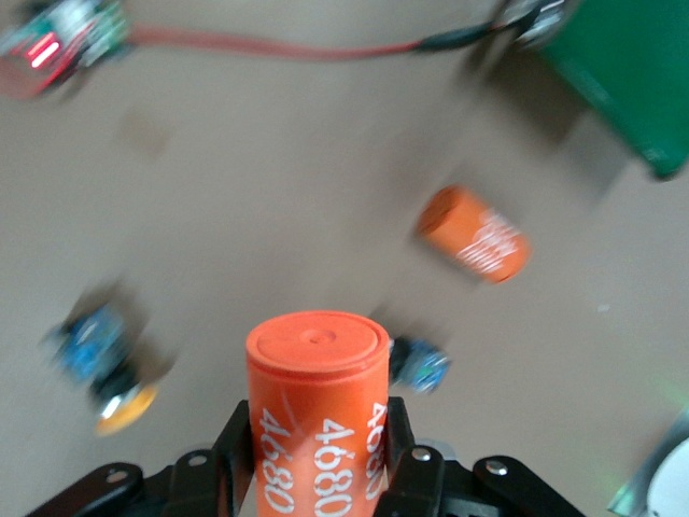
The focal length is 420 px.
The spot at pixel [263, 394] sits 129 mm from the camera.
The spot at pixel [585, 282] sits 403 mm from the camera.
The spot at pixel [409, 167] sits 328 mm from the camera.
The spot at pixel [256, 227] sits 309 mm from the camera.
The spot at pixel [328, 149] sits 308 mm from the camera.
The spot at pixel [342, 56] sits 293 mm from the camera.
